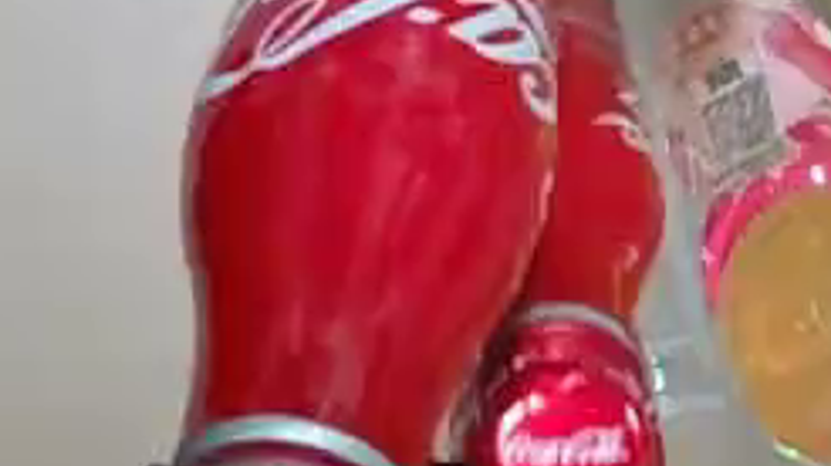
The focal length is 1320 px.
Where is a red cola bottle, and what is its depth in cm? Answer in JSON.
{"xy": [369, 119], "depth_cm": 15.9}
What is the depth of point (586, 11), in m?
0.30
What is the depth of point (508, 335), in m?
0.22
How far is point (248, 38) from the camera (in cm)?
17.7
